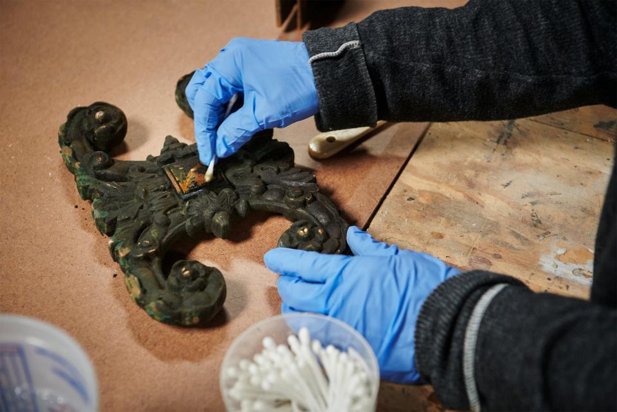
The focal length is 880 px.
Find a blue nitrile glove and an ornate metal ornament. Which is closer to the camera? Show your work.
Blue nitrile glove: at (364, 293), depth ≈ 80.2 cm
Ornate metal ornament: at (187, 206), depth ≈ 90.2 cm
Comparison: 80.2 < 90.2
Closer to the camera: blue nitrile glove
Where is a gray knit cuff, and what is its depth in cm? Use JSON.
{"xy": [340, 79], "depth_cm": 90.0}
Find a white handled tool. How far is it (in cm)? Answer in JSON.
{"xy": [337, 140], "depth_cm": 101.2}
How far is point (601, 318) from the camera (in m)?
0.70
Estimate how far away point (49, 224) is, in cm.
93.8
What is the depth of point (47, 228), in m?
0.93
